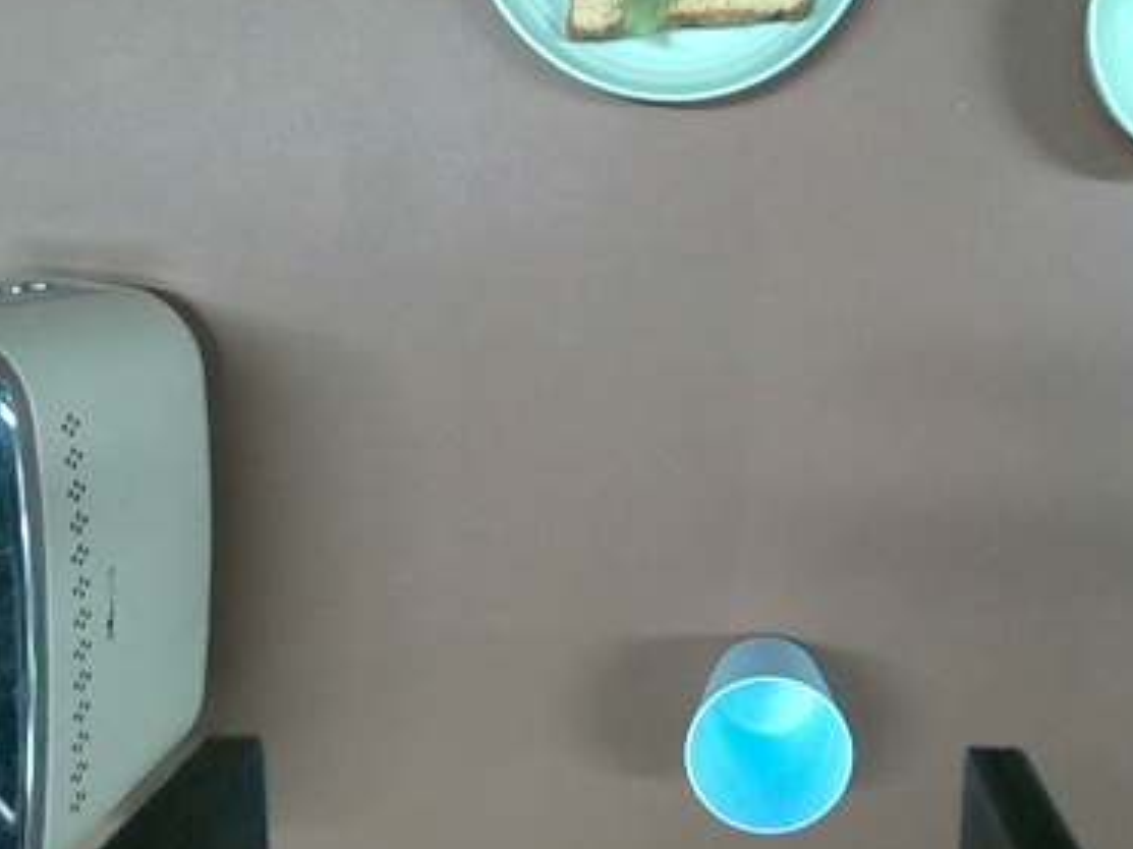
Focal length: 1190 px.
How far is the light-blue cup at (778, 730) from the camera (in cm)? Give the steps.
True span ≈ 8.4 cm
Endpoints: (688, 776), (835, 702)
Span in the image = √((835 - 688)² + (776 - 702)²) = 165 px
Distance from the camera = focal length × true span / span in the image = 1190 × 8.4 / 165 = 60.6 cm
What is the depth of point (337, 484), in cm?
61.9
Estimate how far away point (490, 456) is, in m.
0.616
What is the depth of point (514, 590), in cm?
62.5
